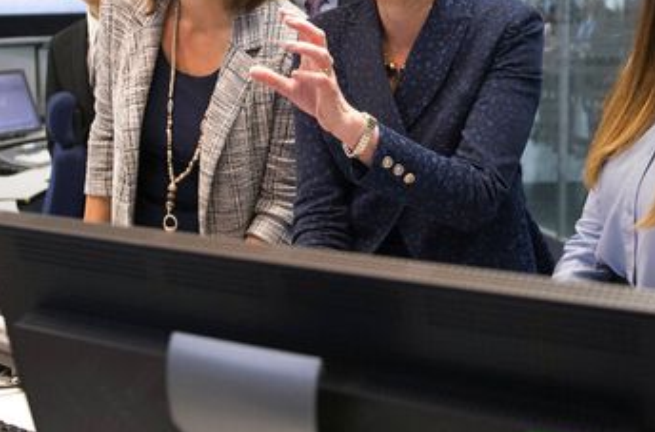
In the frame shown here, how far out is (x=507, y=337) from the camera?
746 mm

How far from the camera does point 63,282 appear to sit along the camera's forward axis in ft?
3.23

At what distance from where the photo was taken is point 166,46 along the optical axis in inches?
86.9

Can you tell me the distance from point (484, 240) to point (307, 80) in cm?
49

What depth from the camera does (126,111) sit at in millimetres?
2165

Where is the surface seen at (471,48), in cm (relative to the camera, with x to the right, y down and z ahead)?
(23, -27, 181)

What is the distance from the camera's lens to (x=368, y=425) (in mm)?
791

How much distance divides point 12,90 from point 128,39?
146 inches

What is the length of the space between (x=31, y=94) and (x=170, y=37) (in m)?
3.94

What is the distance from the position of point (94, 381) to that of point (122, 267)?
10cm

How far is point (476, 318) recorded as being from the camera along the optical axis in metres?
0.76

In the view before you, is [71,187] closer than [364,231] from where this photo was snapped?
No

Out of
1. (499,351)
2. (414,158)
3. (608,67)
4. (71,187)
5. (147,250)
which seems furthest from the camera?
(608,67)

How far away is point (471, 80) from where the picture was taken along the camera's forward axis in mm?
1799

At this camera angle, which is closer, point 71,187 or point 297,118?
point 297,118

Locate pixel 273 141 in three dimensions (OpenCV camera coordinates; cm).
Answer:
(-10, -14, 214)

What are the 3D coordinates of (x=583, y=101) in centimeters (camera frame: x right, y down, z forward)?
(164, -73, 710)

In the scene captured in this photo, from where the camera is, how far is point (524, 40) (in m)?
1.83

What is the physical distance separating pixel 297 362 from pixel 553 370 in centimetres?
18

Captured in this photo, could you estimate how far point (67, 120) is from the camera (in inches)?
129

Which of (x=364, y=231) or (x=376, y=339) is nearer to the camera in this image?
(x=376, y=339)

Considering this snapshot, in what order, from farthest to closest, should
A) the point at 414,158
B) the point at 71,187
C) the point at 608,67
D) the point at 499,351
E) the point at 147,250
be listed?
1. the point at 608,67
2. the point at 71,187
3. the point at 414,158
4. the point at 147,250
5. the point at 499,351

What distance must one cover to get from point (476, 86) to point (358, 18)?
0.25m
